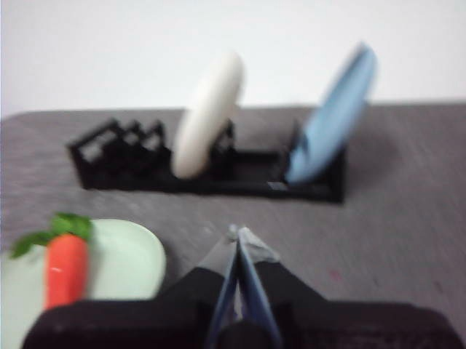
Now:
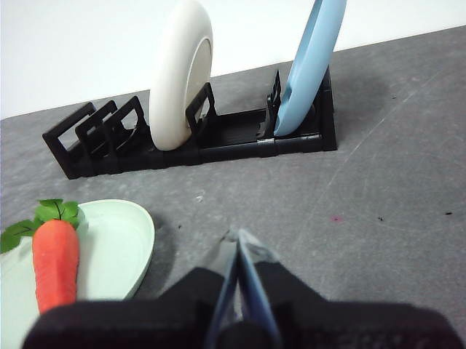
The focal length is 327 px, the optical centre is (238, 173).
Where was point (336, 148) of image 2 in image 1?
[341, 203]
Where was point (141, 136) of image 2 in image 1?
[159, 158]
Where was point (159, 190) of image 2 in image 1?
[168, 216]
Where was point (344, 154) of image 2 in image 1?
[349, 211]
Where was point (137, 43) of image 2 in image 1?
[166, 66]
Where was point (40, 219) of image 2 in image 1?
[55, 231]
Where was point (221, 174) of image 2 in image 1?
[230, 210]
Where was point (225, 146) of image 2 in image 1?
[237, 183]
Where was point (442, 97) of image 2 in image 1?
[446, 169]
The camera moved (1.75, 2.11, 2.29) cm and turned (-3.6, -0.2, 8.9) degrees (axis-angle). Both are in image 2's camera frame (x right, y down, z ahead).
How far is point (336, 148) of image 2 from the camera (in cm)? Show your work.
Same point in image 1: (341, 203)
Lens distortion: small
Without the rotation = (341, 203) rotated by (3.6, 0.2, -8.9) degrees = (344, 166)
Disparity in y = 166 - 148 = 18 px
Pixels from centre = 166 - 173 = -7 px
Depth = (focal length * move down - pixels from centre * move ahead) / disparity = (327 * 2.11 - (-7) * 2.29) / 18 = (689.97 - (-16.03)) / 18 = 706 / 18 = 39.2 cm
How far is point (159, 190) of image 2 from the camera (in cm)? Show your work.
Same point in image 1: (168, 216)
Lens distortion: small
Without the rotation = (168, 216) rotated by (3.6, 0.2, -8.9) degrees = (176, 205)
Disparity in x = 176 - 159 = 17 px
Pixels from centre = 176 - 238 = -62 px
Depth = (focal length * move right - pixels from centre * move ahead) / disparity = (327 * 1.75 - (-62) * 2.29) / 17 = (572.25 - (-141.98)) / 17 = 714.23 / 17 = 42.0 cm
